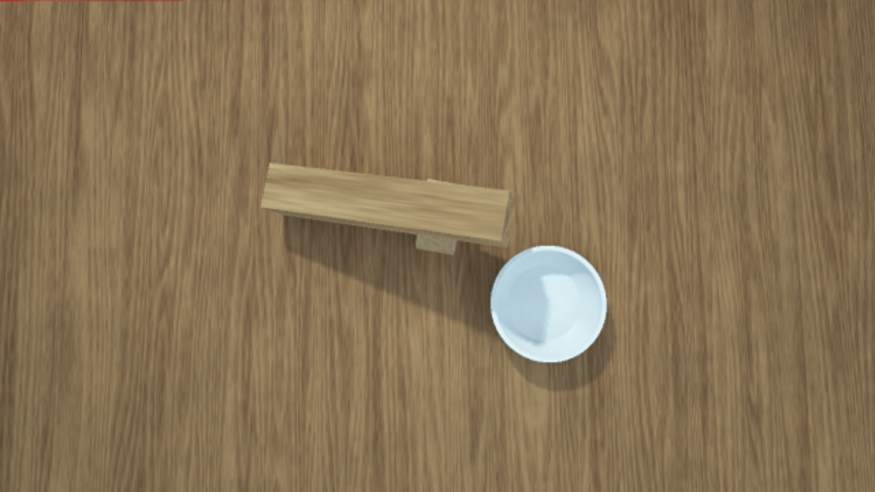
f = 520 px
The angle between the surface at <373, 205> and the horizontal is 15 degrees.
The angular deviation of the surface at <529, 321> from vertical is 90 degrees.
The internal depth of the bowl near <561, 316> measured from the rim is 2 centimeters.
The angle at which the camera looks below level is 85 degrees.
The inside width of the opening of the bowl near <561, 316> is 10 centimeters.
